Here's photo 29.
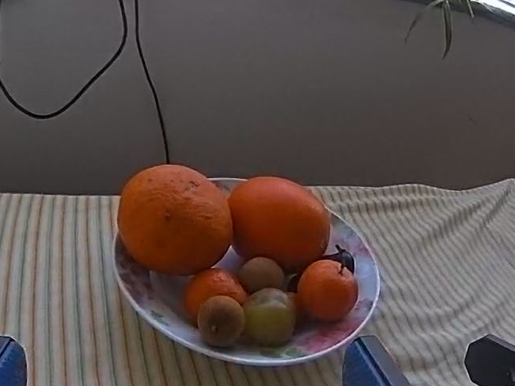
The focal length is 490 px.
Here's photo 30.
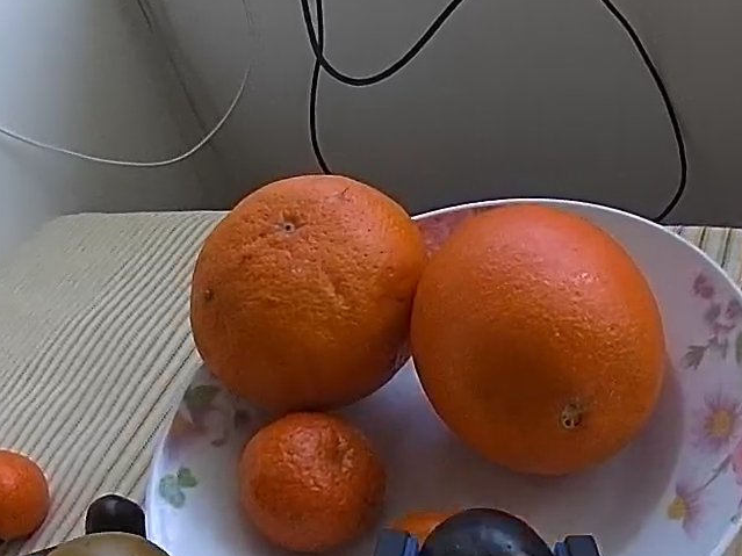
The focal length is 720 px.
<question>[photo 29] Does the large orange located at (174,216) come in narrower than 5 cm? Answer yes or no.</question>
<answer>No.</answer>
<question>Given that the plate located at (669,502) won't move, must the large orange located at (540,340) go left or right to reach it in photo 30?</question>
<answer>Right.</answer>
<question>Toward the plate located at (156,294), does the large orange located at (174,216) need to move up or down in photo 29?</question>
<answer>Down.</answer>
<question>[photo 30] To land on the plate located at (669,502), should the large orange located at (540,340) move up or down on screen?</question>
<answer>Down.</answer>
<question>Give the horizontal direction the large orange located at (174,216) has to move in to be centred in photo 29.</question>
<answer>Right.</answer>
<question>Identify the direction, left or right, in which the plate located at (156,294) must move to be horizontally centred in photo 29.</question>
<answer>Right.</answer>
